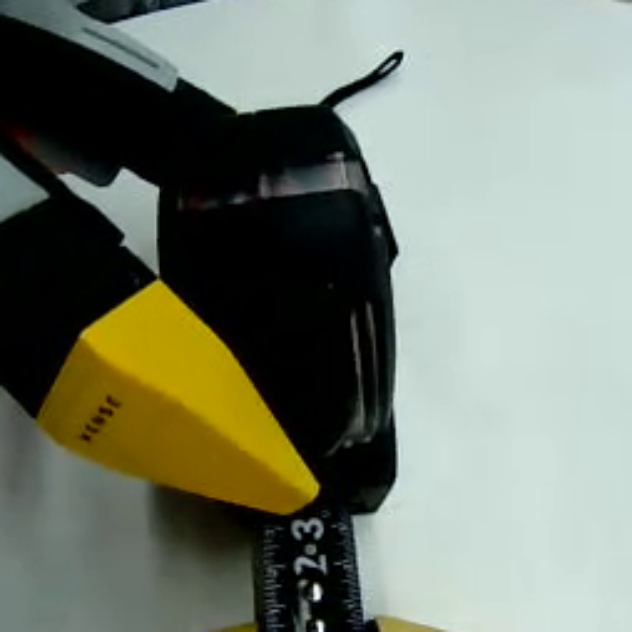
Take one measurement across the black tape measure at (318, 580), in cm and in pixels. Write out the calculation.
Real size ≈ 2.2 cm
Opposite edges: (257, 584), (357, 578)
Size in the image = √((357 − 257)² + (584 − 578)²) = 100 px
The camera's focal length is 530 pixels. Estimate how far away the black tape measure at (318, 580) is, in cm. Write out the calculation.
Distance = focal length × real size ÷ size in the image = 530 × 2.2 ÷ 100 = 11.7 cm
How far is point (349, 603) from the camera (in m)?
0.109
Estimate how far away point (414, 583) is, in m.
0.131
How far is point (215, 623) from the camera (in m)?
0.129
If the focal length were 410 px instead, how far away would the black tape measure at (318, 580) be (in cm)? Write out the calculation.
Distance = focal length × real size ÷ size in the image = 410 × 2.2 ÷ 100 = 9.0 cm
